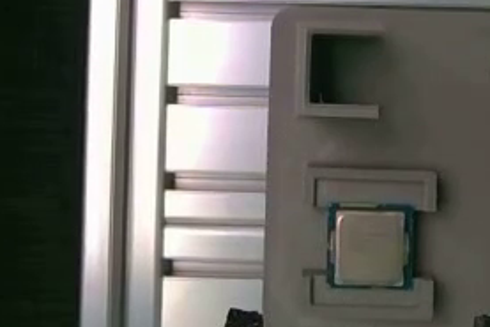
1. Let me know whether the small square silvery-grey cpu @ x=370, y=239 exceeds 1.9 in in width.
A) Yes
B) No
B) No
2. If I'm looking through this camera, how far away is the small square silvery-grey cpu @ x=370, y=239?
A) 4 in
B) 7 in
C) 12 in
C) 12 in
